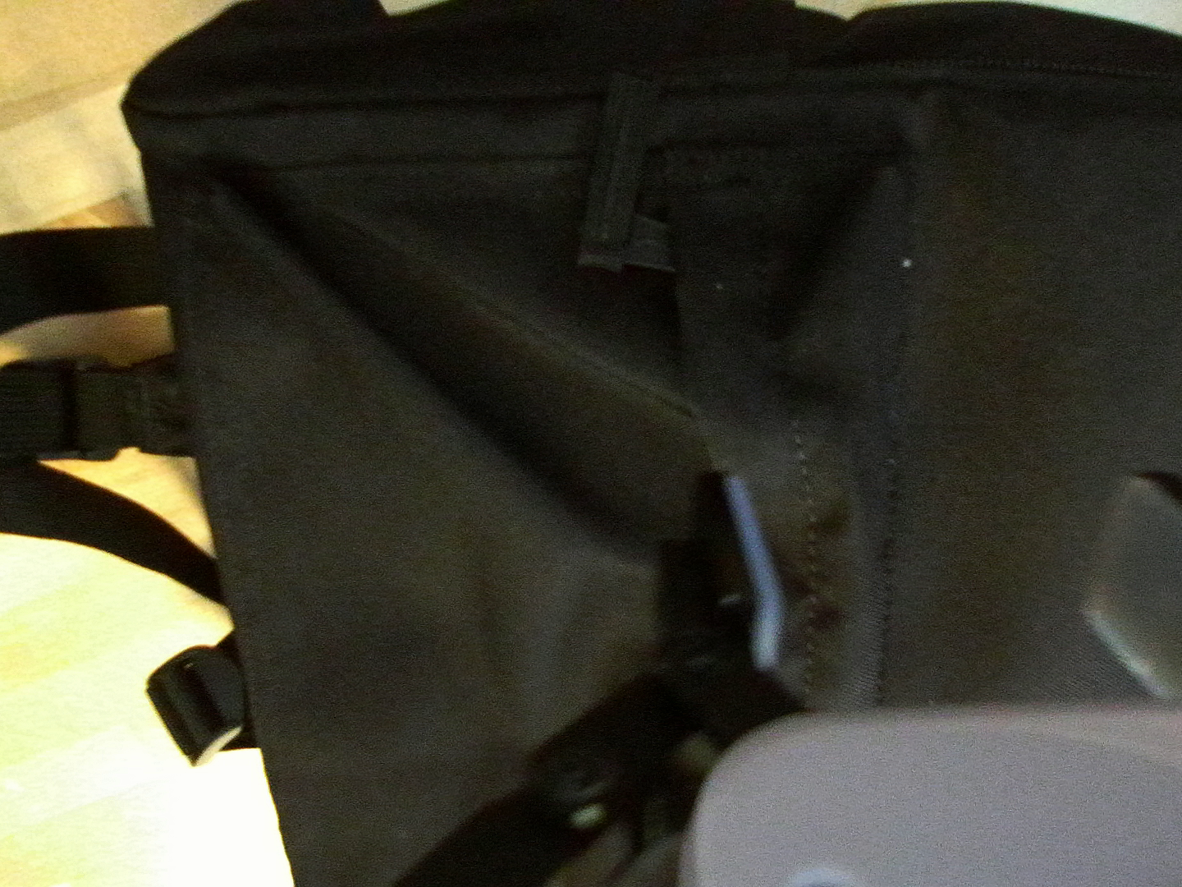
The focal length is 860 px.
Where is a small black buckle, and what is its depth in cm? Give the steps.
Pixel: (198, 682)
Edges: (164, 723), (243, 683)
Size in the image = sqrt((243 - 164)^2 + (723 - 683)^2) = 89 px
Real size: about 3.1 cm
Depth = focal length * real size / size in the image = 860 * 3.1 / 89 = 30.0 cm
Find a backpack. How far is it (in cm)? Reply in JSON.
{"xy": [767, 374], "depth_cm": 24.8}
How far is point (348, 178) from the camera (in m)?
0.243
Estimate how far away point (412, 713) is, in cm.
28.5
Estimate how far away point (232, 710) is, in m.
0.294
